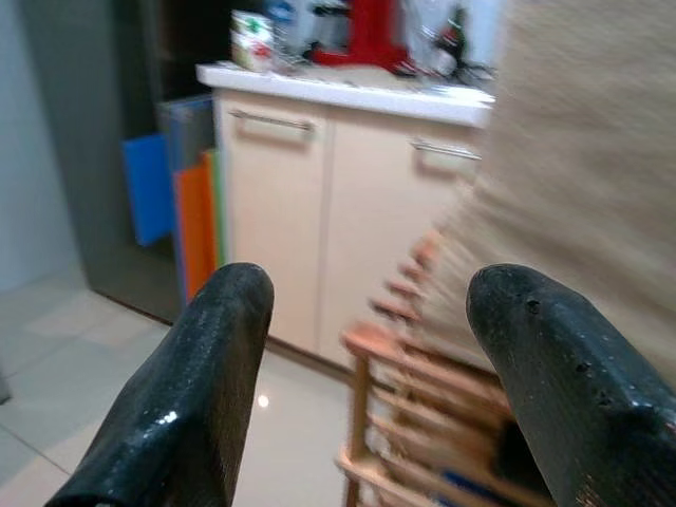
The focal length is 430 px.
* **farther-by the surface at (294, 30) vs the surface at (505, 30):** 685 millimeters.
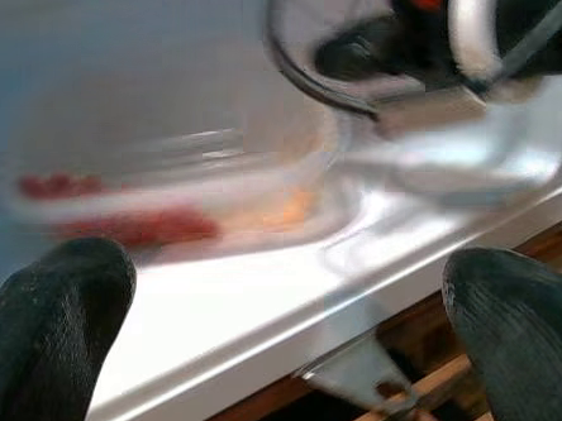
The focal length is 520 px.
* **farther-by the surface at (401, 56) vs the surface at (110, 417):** 62 millimeters.
